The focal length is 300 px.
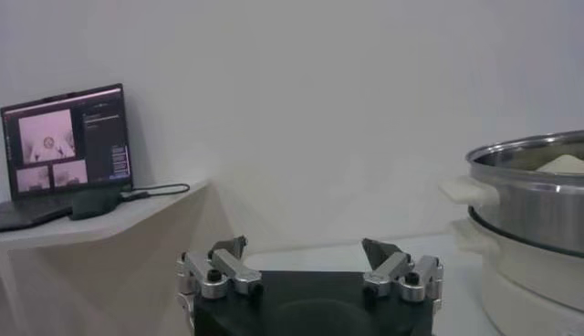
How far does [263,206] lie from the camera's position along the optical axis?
731 mm

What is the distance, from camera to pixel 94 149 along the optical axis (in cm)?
73.9

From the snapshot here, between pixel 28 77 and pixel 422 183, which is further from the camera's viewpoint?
pixel 28 77

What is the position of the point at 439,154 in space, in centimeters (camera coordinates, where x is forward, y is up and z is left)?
(64.8, 3.2, -31.6)

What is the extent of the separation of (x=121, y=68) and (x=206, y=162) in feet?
1.036

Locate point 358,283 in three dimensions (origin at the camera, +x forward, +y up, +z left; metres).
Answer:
(0.160, -0.061, -0.034)

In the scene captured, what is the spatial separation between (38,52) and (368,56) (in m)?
0.834

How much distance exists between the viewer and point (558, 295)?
290mm

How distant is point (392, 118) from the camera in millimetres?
653

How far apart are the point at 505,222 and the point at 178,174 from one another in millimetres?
677

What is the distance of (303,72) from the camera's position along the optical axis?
670 mm

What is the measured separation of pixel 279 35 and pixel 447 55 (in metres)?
0.360

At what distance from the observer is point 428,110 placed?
0.640 metres

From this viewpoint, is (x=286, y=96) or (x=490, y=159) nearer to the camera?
(x=490, y=159)

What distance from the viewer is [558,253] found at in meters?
0.275

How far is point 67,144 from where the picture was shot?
751mm

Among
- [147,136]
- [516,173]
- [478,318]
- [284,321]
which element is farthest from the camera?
[147,136]

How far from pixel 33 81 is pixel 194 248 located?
0.615m

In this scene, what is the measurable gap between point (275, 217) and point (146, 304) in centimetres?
45.4

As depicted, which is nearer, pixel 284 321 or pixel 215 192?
pixel 284 321

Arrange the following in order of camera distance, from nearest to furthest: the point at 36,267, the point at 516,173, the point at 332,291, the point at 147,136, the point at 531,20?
the point at 332,291, the point at 516,173, the point at 531,20, the point at 147,136, the point at 36,267

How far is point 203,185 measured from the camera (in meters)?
0.699

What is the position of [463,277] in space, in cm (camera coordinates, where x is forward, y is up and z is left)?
(49.8, -18.0, -28.4)
